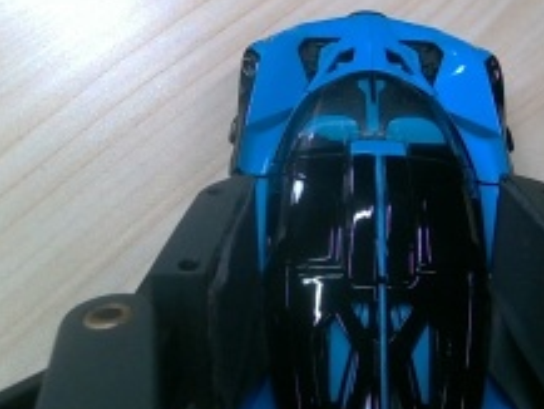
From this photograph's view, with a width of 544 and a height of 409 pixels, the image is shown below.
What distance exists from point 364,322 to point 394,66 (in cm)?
7.1

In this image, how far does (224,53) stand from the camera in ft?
0.571

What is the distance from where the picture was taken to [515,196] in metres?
0.083

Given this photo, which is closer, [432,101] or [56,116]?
[432,101]

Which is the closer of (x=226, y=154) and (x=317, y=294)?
(x=317, y=294)

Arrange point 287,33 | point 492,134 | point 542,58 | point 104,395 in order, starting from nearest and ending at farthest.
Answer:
point 104,395
point 492,134
point 287,33
point 542,58

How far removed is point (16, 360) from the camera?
0.132 meters

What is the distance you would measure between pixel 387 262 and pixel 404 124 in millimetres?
35

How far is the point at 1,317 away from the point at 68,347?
84 millimetres

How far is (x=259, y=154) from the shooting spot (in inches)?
4.37

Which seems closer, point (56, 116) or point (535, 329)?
point (535, 329)

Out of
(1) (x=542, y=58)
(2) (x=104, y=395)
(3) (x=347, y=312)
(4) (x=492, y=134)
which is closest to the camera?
(2) (x=104, y=395)

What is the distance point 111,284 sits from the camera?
139 mm

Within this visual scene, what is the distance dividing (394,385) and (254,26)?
0.133 metres

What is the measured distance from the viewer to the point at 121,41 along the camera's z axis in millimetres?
180

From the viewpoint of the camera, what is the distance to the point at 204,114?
16.3cm

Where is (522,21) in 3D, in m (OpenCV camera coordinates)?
(0.084, -0.061, 0.172)

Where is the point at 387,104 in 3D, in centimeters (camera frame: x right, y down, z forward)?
(2.5, -2.2, 11.7)

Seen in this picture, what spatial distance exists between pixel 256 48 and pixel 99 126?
5.7cm

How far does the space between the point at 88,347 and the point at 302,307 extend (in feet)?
0.112

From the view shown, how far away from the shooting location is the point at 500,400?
81 millimetres

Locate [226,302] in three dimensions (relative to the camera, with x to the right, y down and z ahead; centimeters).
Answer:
(-0.6, 1.3, 7.7)

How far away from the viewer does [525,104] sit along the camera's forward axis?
15.6cm
